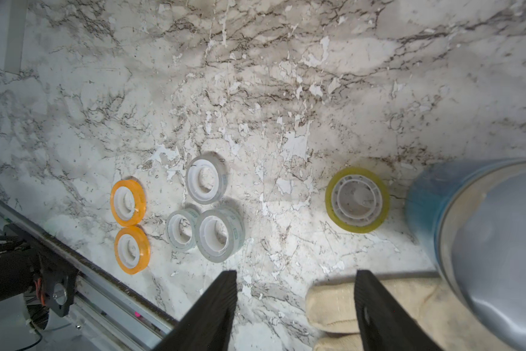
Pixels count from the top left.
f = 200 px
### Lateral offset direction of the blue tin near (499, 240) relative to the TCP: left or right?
Right.

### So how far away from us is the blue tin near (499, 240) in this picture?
Around 2.8 inches.

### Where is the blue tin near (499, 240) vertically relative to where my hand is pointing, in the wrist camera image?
Up 1.4 inches.

